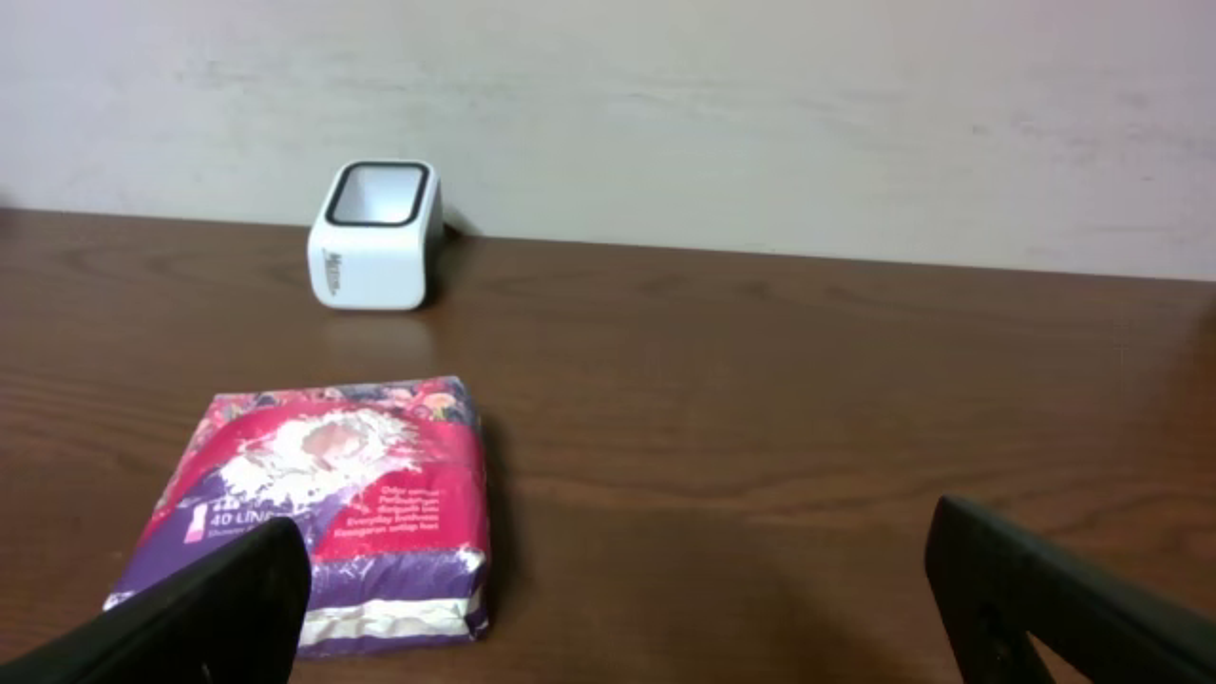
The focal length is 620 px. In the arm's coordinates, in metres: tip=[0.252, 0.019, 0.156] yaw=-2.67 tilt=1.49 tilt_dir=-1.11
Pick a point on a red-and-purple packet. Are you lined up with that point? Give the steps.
Red-and-purple packet: at (352, 456)
Where the gripper would land if it went straight down: below the image
Offset right in the image ≈ -0.101 m
Offset up in the image ≈ 0.131 m
Image right, in the arm's axes = (cos(yaw), sin(yaw)) = (cos(-2.67), sin(-2.67)) = (-0.891, -0.454)
Image up, in the arm's axes = (-sin(yaw), cos(yaw)) = (0.454, -0.891)
Move = offset right · image right + offset up · image up = -0.101 · (-0.891, -0.454) + 0.131 · (0.454, -0.891) = (0.149, -0.071) m
New position = tip + move = (0.252, 0.019) + (0.149, -0.071) = (0.401, -0.052) m
Distance to move = √(0.149² + (-0.071)²) = 0.165 m
Lined up (within 0.02 m)? 0.165 ≥ 0.02, so no
